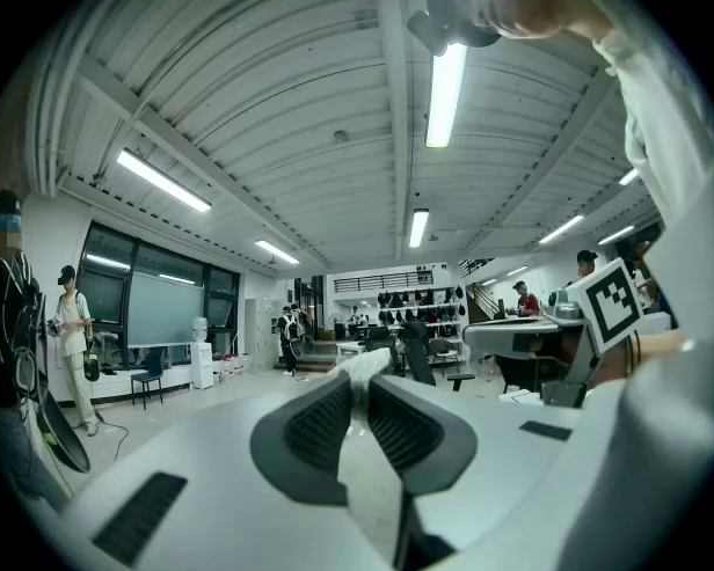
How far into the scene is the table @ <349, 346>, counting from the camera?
approximately 3.16m
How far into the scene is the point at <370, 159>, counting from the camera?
approximately 1.66m
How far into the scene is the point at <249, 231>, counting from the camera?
approximately 2.86m
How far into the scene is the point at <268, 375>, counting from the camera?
approximately 3.44m
